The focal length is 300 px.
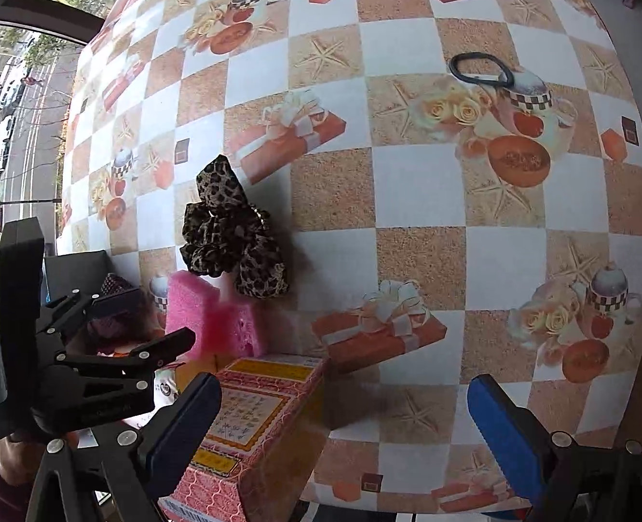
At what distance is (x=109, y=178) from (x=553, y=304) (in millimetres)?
490

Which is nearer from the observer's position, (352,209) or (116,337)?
(352,209)

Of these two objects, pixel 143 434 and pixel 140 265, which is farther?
pixel 140 265

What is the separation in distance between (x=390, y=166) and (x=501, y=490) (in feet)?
1.04

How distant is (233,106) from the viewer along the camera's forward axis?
0.790 ft

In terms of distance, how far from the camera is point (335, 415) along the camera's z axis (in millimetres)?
236

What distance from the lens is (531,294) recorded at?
0.590 feet

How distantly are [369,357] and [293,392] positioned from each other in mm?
73

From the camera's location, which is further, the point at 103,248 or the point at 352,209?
the point at 103,248

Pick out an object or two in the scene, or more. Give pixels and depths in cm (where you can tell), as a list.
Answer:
- black hair tie (482,67)
- pink patterned carton (248,423): 14.2 cm
- table (417,190): 20.2 cm

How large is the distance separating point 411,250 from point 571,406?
0.21m

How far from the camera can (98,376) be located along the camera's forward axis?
0.13m

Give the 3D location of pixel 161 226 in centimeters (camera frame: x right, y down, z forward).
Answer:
(-16.6, -3.9, 27.8)

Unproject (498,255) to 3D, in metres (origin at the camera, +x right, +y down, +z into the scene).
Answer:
(0.126, -0.006, 0.187)

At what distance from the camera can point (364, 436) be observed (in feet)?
0.75

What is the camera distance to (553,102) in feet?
0.52

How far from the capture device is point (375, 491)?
0.23 m

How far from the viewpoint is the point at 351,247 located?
219 millimetres
